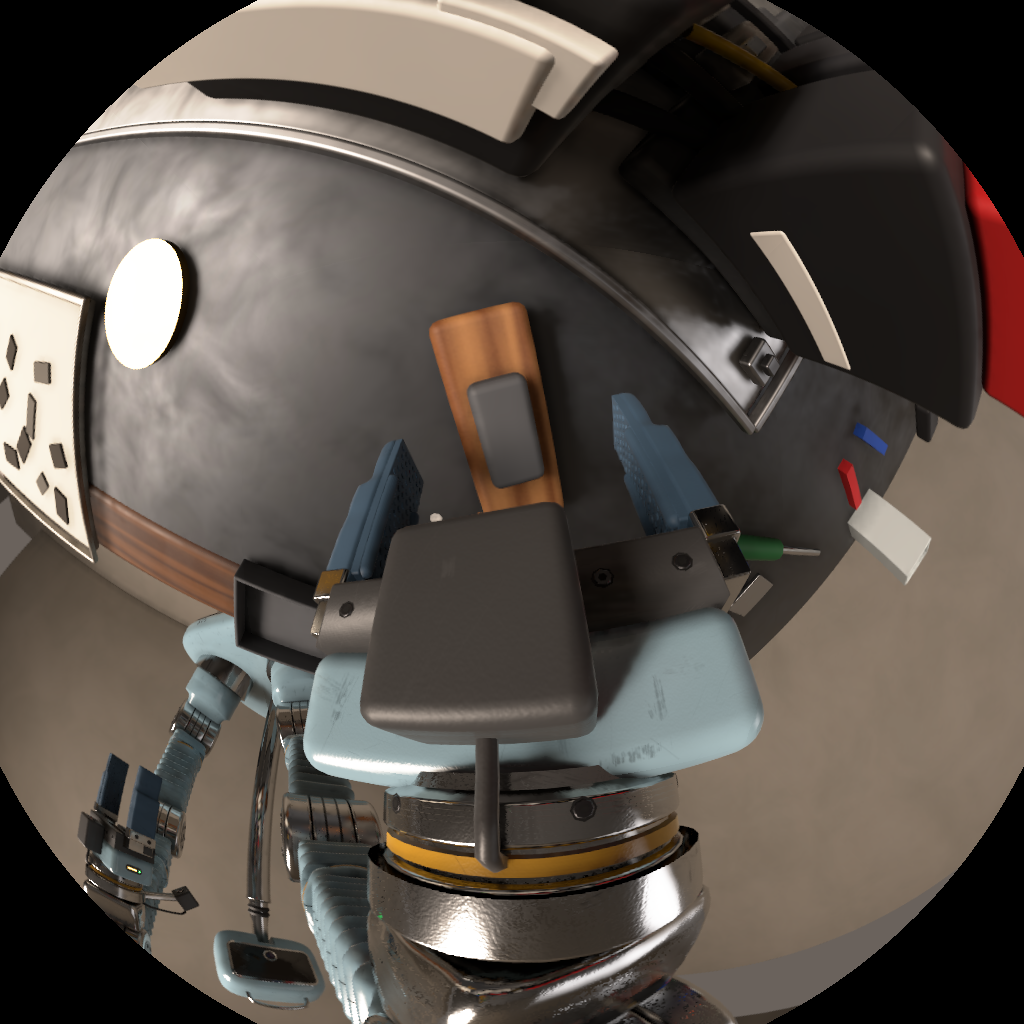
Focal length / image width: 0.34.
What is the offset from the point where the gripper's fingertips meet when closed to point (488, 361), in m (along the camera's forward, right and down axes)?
(0.003, -0.011, -0.041)

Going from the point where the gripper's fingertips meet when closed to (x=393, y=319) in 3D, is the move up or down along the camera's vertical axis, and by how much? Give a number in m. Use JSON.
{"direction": "up", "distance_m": 0.069}

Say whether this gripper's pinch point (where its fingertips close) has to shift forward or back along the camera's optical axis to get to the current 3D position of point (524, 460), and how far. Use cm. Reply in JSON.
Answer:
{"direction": "forward", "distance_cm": 2.5}

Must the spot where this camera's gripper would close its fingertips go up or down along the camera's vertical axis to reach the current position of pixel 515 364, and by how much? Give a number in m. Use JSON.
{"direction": "up", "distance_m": 0.040}

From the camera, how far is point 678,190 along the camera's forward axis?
9.0cm

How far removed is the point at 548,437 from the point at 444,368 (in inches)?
2.66

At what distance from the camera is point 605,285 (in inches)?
5.37

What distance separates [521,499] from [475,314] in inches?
4.22

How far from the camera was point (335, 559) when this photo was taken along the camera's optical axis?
0.103 metres

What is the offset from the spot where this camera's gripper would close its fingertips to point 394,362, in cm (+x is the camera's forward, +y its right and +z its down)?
(1.3, -6.3, -4.8)

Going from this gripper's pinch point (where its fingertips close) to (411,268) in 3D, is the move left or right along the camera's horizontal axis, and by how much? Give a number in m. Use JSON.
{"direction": "left", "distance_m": 0.051}

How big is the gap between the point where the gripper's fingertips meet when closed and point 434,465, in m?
0.069

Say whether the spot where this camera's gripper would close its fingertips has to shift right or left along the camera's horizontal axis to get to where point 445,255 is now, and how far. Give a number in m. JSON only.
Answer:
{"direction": "left", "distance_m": 0.034}

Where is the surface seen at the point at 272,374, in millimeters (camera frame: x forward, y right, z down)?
(154, -137, -79)

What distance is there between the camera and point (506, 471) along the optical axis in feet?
0.594

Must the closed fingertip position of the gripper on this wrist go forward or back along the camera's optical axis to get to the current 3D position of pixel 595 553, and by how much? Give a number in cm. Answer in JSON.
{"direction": "back", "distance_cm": 8.2}

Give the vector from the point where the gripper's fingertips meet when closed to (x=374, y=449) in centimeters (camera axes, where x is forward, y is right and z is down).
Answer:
(3.7, -8.1, -0.4)

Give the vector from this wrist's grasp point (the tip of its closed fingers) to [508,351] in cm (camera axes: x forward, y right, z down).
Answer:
(0.2, -0.1, -4.6)

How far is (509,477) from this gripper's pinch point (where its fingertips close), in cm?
3.2

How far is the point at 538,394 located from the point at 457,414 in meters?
0.043
